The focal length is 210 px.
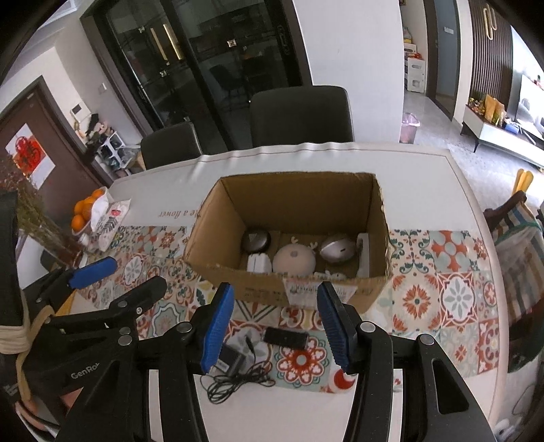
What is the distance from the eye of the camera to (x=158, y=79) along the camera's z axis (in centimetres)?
119.1

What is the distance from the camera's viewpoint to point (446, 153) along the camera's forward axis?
429 millimetres

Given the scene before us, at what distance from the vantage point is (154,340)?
2.82 inches

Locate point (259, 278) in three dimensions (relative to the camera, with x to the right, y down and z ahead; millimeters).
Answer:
(-16, 46, 215)

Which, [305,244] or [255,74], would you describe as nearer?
[305,244]

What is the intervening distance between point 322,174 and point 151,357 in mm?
266

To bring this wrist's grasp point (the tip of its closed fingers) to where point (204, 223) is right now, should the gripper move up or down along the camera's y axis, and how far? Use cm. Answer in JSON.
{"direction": "up", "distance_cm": 5.2}

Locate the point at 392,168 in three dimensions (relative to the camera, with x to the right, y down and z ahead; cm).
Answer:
(29.1, -16.3, 44.2)

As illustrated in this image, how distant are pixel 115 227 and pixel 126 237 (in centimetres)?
8.1

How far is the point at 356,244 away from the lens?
32.2 centimetres

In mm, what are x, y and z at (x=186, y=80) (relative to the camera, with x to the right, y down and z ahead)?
(-697, -1208, 1203)

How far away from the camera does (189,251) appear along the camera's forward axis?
250 millimetres

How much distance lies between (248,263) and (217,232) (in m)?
0.069

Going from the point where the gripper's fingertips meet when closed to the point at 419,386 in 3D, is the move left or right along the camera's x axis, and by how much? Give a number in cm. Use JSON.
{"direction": "right", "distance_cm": 5.1}

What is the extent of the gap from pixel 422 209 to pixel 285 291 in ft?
1.124

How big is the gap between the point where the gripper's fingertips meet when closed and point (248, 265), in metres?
0.195

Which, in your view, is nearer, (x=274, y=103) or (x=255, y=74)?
(x=274, y=103)

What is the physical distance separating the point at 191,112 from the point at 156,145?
101.7cm

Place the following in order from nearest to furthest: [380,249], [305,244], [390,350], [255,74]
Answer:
1. [390,350]
2. [380,249]
3. [305,244]
4. [255,74]

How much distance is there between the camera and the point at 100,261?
0.152m

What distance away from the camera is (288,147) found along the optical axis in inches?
22.52

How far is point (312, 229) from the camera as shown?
36.8 centimetres

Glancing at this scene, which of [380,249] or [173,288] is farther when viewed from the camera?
[173,288]

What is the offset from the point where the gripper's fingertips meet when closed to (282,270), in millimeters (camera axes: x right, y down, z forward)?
(10, 22, 203)

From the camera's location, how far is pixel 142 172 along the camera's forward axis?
773mm

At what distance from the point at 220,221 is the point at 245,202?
5.5 centimetres

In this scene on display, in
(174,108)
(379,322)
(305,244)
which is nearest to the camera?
(379,322)
